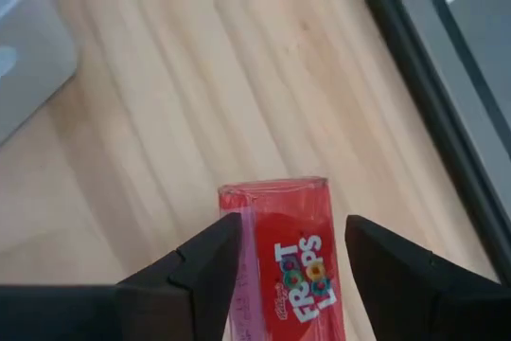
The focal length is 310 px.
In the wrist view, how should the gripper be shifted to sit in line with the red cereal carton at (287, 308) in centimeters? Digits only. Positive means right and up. (-0.5, -2.5)
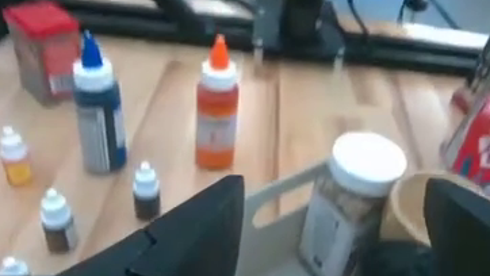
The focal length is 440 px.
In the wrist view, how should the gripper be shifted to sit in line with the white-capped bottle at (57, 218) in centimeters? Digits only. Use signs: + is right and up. (-17.1, -10.6)
